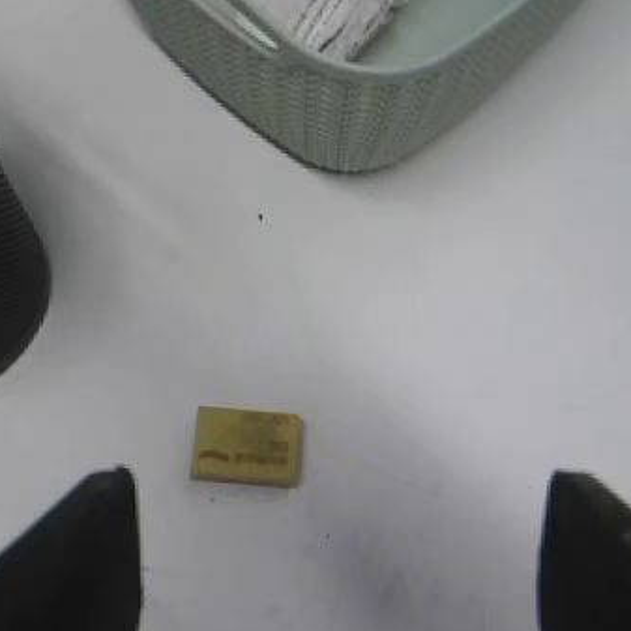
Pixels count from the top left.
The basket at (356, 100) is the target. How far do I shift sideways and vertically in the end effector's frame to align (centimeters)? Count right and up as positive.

0.7, 3.3

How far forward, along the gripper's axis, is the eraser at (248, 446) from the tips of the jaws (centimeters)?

14.8

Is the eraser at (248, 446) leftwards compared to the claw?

Yep.

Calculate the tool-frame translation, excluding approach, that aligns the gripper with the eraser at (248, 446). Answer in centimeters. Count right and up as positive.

-2.6, -7.1

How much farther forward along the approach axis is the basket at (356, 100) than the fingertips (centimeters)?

15.8

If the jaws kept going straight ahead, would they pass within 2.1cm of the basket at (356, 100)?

Nope.

